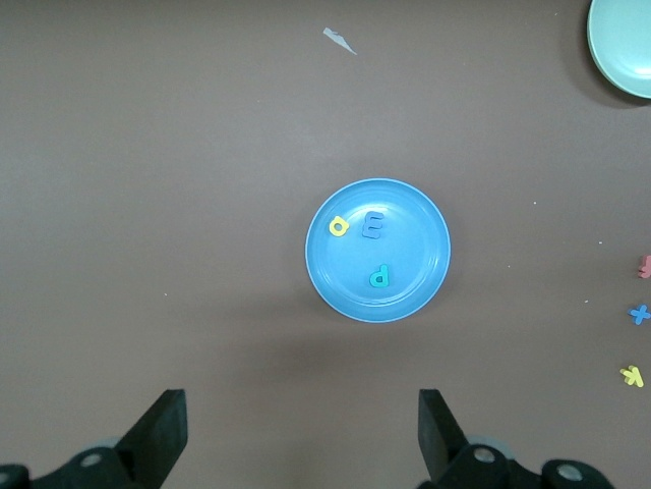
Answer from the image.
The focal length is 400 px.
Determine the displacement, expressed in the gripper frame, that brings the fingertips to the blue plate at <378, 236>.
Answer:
7.9cm right / 4.5cm up / 39.0cm forward.
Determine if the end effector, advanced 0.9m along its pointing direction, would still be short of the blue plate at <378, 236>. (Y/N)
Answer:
N.
